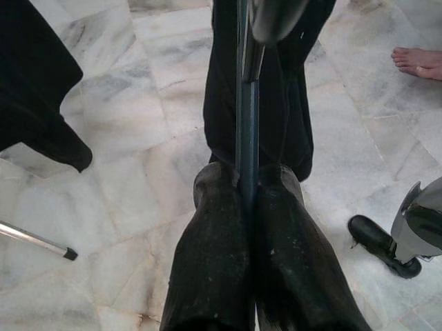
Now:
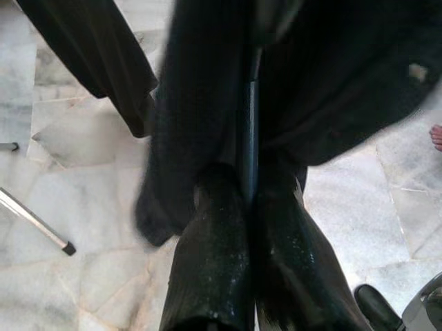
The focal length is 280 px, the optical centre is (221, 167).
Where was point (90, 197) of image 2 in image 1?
[76, 200]
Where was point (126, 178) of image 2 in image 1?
[107, 173]
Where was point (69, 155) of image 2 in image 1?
[44, 165]
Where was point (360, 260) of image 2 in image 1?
[348, 194]
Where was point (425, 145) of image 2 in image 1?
[390, 70]
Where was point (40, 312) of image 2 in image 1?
[60, 318]
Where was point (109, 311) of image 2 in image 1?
[125, 300]
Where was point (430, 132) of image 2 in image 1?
[392, 56]
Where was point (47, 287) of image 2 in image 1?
[60, 295]
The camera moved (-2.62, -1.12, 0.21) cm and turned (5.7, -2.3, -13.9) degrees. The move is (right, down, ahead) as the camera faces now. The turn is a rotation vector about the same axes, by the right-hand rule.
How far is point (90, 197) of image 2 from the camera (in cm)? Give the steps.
Match in image 1: (76, 200)
Lens distortion: small
With the camera's turn undone = (76, 200) rotated by (-5.7, 2.3, 13.9) degrees = (82, 193)
Parallax in x = 82 − 90 = -8 px, too small to triangulate
Estimated depth ≈ 84.6 cm
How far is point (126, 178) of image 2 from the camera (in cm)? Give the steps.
Match in image 1: (107, 173)
Lens distortion: small
With the camera's turn undone = (107, 173) rotated by (-5.7, 2.3, 13.9) degrees = (118, 174)
Parallax in x = 118 − 126 = -8 px, too small to triangulate
Estimated depth ≈ 87.0 cm
